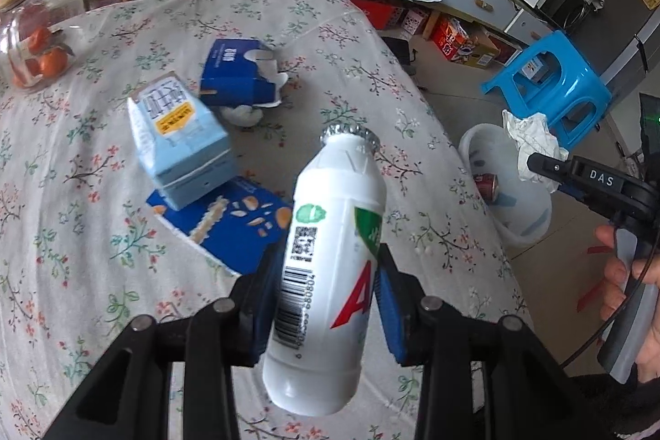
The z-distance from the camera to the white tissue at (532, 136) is 9 in.
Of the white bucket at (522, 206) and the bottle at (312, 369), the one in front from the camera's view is the bottle.
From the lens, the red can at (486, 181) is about 16 in away.
